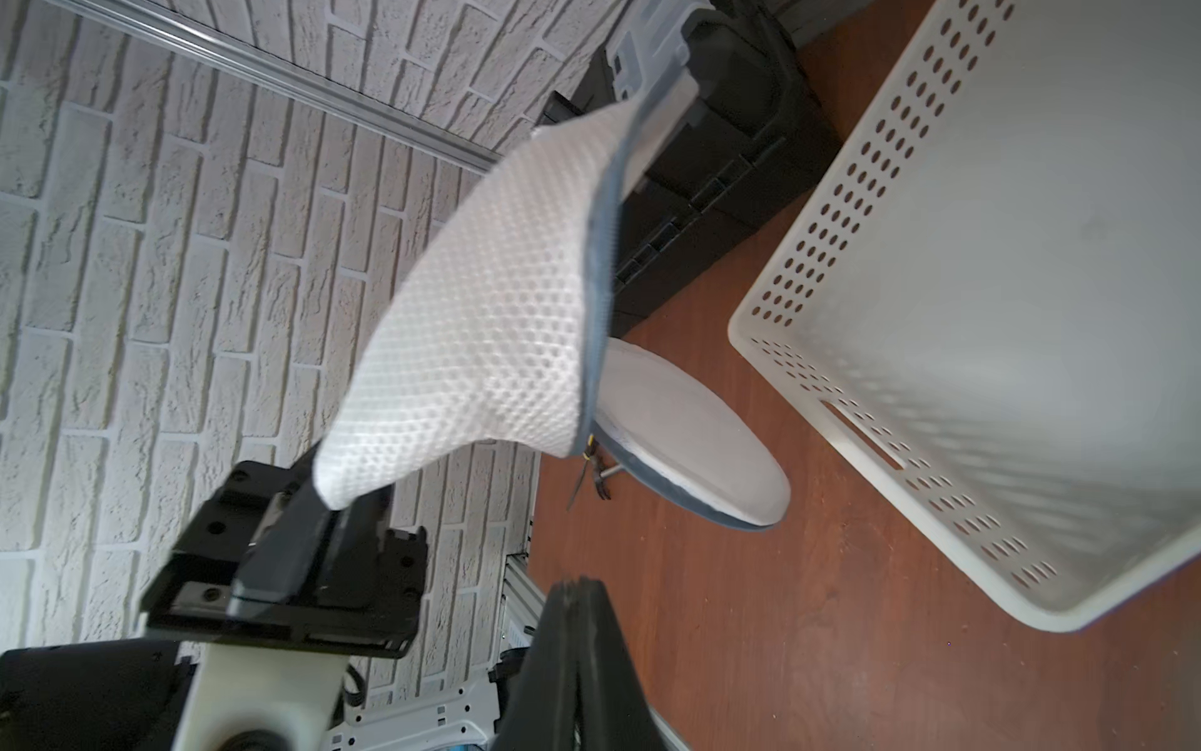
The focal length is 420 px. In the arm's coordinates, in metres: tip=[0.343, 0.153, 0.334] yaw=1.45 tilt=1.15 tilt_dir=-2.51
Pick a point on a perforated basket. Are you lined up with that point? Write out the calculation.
Perforated basket: pixel (969, 311)
Where the gripper would land if lowered vertically: (965, 545)
Offset right in the image ≈ 0.007 m
Offset up in the image ≈ 0.141 m
Image right, in the arm's axes = (cos(yaw), sin(yaw)) = (cos(1.45), sin(1.45)) = (0.121, 0.993)
Image up, in the arm's axes = (-sin(yaw), cos(yaw)) = (-0.993, 0.121)
Move = offset right · image right + offset up · image up = 0.007 · (0.121, 0.993) + 0.141 · (-0.993, 0.121) = (-0.139, 0.024) m
Goal = tip + move = (0.343, 0.153) + (-0.139, 0.024) = (0.204, 0.177) m
Length of the move = √((-0.139)² + 0.024²) = 0.141 m
Lined up (within 0.02 m)? 0.141 ≥ 0.02, so no
